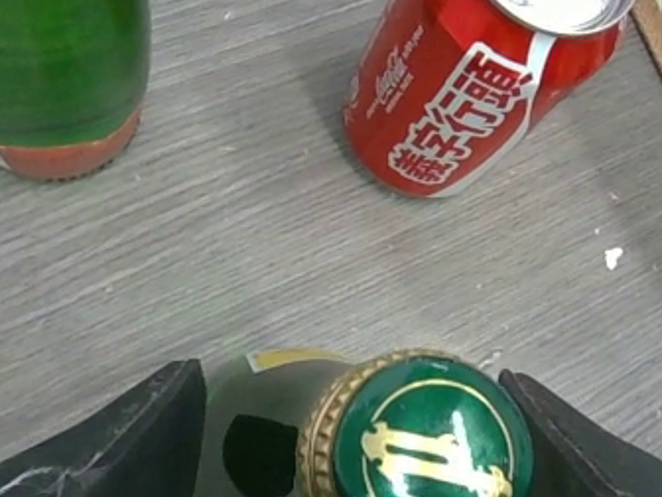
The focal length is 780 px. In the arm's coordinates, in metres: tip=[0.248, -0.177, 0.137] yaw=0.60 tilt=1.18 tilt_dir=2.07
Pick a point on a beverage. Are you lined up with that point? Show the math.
Beverage: pixel (509, 4)
Spot straight below the gripper: (347, 383)
Gap right in the picture ≈ 0.044 m
Gap up in the picture ≈ 0.102 m
Picture right, in the arm's axes = (cos(yaw), sin(yaw)) = (cos(0.60), sin(0.60)) = (0.825, 0.565)
Picture up, in the arm's axes = (-sin(yaw), cos(yaw)) = (-0.565, 0.825)
Move = gap right × picture right + gap up × picture up = 0.044 × (0.825, 0.565) + 0.102 × (-0.565, 0.825) = (-0.021, 0.109) m
Goal = tip + move = (0.248, -0.177) + (-0.021, 0.109) = (0.227, -0.068) m
Distance to move = √((-0.021)² + 0.109²) = 0.111 m
Lined up (within 0.02 m)? 0.111 ≥ 0.02, so no
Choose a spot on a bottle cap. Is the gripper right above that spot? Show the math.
Bottle cap: pixel (412, 448)
Spot straight below the gripper: (347, 383)
Gap right in the picture ≈ -0.006 m, ignoring height (the point only appears right of the landing spot because of the viewpoint)
Gap up in the picture ≈ -0.018 m
Picture right, in the arm's axes = (cos(yaw), sin(yaw)) = (cos(0.60), sin(0.60)) = (0.825, 0.565)
Picture up, in the arm's axes = (-sin(yaw), cos(yaw)) = (-0.565, 0.825)
Move = gap right × picture right + gap up × picture up = -0.006 × (0.825, 0.565) + (-0.018) × (-0.565, 0.825) = (0.005, -0.018) m
Goal = tip + move = (0.248, -0.177) + (0.005, -0.018) = (0.253, -0.195) m
Distance to move = √(0.005² + (-0.018)²) = 0.019 m
Lined up (within 0.02 m)? 0.019 < 0.02, so yes
